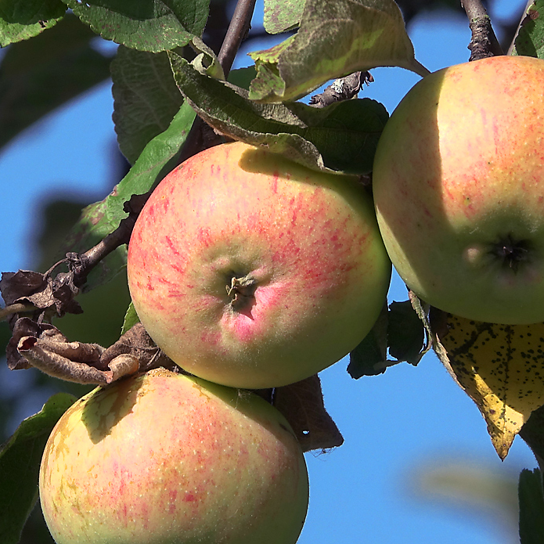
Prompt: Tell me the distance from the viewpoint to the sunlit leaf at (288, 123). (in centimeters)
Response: 35.3 cm

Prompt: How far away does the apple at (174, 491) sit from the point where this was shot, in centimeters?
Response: 36.5 cm

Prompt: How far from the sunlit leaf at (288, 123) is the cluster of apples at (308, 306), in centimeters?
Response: 4.7 cm

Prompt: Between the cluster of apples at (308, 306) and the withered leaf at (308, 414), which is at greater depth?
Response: The withered leaf

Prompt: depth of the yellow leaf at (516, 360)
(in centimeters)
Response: 38.3 cm

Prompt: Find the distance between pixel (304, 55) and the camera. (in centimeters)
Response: 32.2 cm

